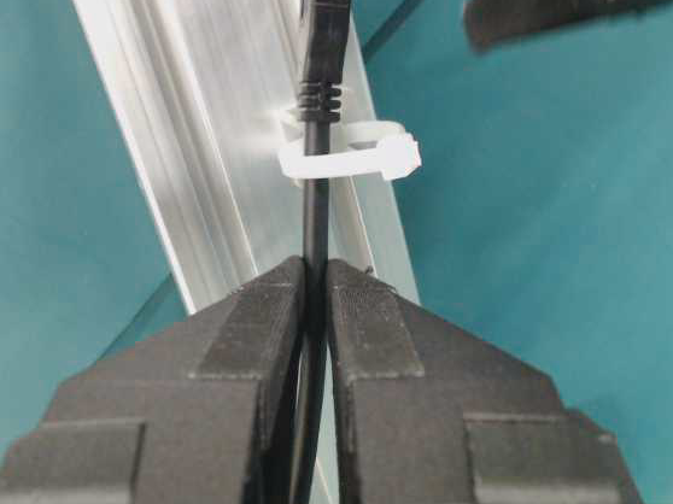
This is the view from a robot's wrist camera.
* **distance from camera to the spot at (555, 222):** 25.9cm.
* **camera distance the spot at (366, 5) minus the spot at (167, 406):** 14.0cm.
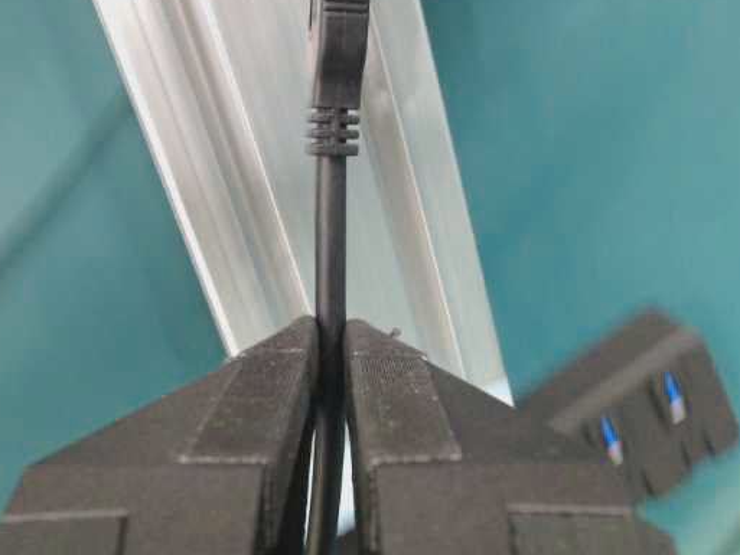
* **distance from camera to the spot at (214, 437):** 9.4cm.
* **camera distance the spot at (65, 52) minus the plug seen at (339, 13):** 5.3cm.
